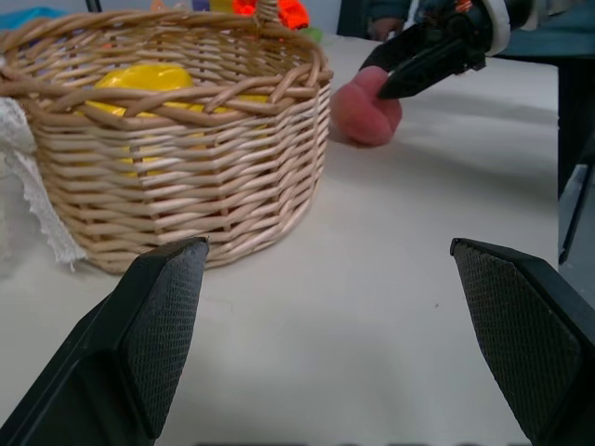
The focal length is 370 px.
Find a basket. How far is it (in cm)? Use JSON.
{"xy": [135, 181], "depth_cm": 16.1}
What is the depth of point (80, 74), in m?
0.262
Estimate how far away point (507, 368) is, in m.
0.078
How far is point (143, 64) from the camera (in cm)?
29.1
